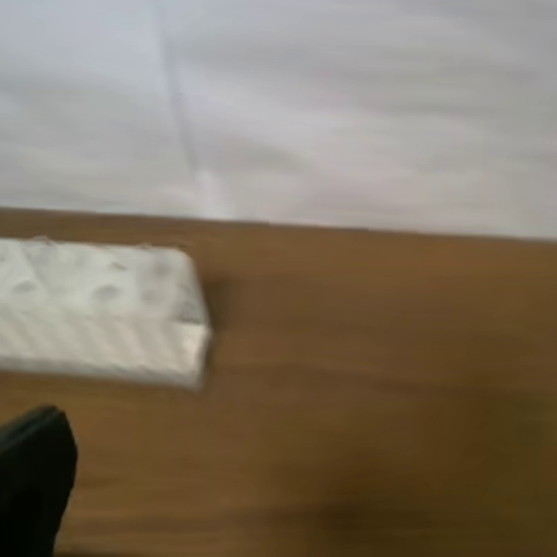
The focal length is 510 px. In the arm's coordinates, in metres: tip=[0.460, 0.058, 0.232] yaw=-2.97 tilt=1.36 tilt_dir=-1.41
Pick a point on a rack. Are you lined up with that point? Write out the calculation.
Rack: pixel (56, 310)
Where the gripper would land if lowered straight down: below the picture
Offset right in the picture ≈ -0.177 m
Offset up in the picture ≈ 0.154 m
Picture right, in the arm's axes = (cos(yaw), sin(yaw)) = (cos(-2.97), sin(-2.97)) = (-0.985, -0.171)
Picture up, in the arm's axes = (-sin(yaw), cos(yaw)) = (0.171, -0.985)
Move = offset right * picture right + offset up * picture up = -0.177 * (-0.985, -0.171) + 0.154 * (0.171, -0.985) = (0.201, -0.121) m
Goal = tip + move = (0.460, 0.058) + (0.201, -0.121) = (0.661, -0.063) m
Distance to move = sqrt(0.201^2 + (-0.121)^2) = 0.235 m
Lined up (within 0.02 m)? 0.235 >= 0.02, so no
